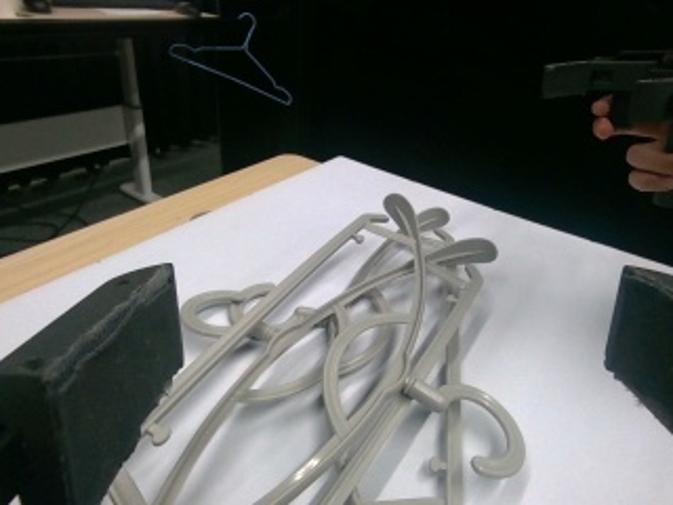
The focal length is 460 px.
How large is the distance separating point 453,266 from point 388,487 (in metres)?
0.246

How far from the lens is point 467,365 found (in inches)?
13.96

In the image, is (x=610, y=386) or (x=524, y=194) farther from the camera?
(x=524, y=194)

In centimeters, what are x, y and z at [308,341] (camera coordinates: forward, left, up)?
(36.1, 2.2, -7.0)

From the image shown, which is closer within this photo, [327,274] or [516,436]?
[516,436]

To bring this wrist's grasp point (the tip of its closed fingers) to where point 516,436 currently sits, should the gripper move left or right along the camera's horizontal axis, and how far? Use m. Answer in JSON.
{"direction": "right", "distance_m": 0.101}

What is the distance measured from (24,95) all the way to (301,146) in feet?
3.834

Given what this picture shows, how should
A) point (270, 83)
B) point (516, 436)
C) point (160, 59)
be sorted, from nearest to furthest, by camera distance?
point (516, 436)
point (270, 83)
point (160, 59)

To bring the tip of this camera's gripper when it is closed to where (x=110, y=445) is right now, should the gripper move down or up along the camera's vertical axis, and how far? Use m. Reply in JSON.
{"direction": "down", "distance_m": 0.021}

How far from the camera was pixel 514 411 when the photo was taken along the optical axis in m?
0.321

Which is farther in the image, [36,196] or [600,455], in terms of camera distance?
[36,196]

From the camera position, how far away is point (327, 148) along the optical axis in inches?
53.55

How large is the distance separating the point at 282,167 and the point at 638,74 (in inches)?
19.21

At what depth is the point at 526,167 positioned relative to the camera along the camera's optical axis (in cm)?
96.1

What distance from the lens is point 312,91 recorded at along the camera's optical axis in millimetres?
1333

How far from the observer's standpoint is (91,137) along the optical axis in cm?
172.6

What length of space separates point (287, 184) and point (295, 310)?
25.6cm

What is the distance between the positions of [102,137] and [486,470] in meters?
1.871

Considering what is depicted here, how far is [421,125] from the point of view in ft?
3.655

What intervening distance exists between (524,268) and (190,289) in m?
0.339

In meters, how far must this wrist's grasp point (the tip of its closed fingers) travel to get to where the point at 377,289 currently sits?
0.304

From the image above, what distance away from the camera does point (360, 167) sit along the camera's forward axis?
2.202 ft

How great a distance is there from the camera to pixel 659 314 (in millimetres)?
76

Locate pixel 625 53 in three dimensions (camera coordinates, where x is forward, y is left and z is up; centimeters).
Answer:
(36.3, -23.7, 16.3)

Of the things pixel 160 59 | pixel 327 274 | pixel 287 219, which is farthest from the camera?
pixel 160 59

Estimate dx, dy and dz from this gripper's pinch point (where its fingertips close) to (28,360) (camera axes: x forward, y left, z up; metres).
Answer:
(-0.055, 0.053, -0.006)

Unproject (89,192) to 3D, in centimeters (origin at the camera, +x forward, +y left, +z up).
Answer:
(193.8, 103.0, 25.1)
